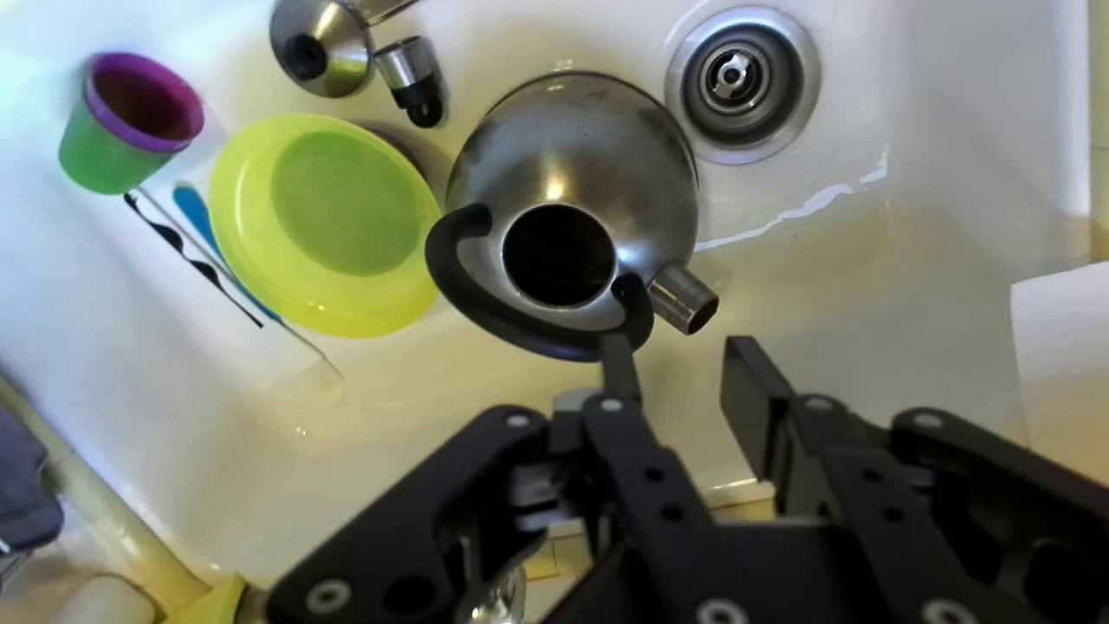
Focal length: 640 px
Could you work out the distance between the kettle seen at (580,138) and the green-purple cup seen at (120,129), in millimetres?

331 mm

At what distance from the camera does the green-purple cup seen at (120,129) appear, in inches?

Close to 17.9 in.

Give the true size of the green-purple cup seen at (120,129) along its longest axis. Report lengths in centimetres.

Around 11.0 cm long.

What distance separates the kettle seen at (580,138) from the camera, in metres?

Around 0.397 m.

